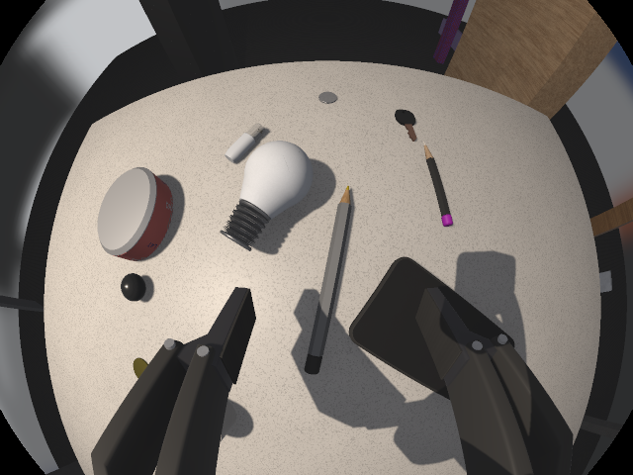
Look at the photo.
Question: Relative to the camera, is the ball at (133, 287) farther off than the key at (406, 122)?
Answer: no

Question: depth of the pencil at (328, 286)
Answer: Measured from the camera, the pencil at (328, 286) is 14.8 centimeters away.

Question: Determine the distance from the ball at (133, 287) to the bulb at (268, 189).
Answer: The vector from the ball at (133, 287) to the bulb at (268, 189) has a length of 14.1 centimeters.

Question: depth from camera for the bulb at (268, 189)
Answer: From the lens, the bulb at (268, 189) is about 13.3 centimeters away.

